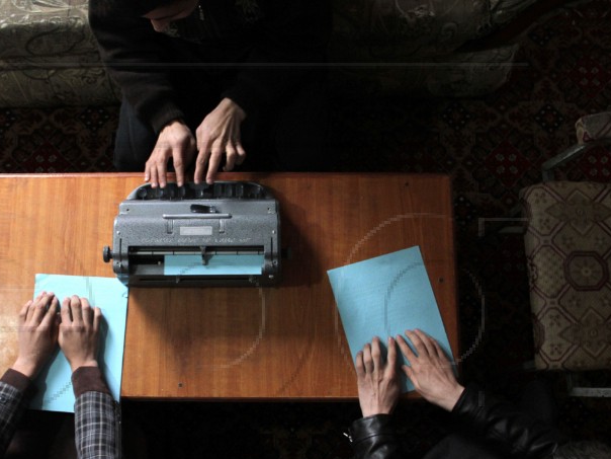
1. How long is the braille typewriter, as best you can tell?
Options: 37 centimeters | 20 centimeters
37 centimeters
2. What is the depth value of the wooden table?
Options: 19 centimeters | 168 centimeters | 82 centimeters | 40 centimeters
168 centimeters
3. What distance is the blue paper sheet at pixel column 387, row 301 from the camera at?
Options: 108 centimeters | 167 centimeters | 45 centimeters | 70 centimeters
167 centimeters
